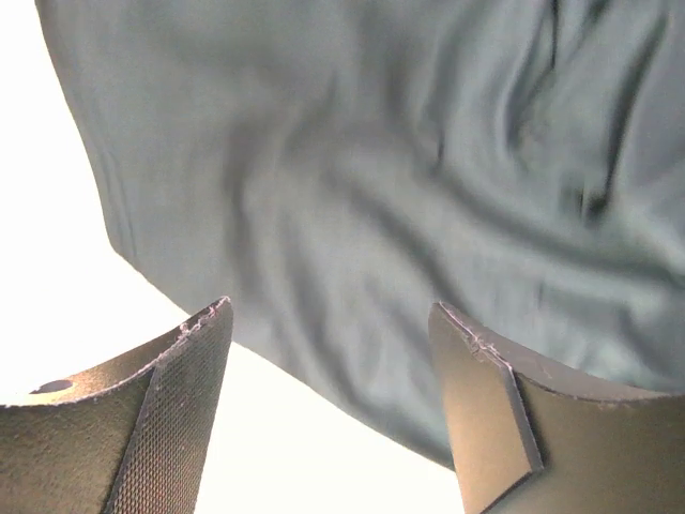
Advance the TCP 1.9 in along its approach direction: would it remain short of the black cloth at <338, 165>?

Yes

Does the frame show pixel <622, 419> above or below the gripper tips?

Below

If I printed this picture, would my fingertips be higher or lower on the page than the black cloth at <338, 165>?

Lower

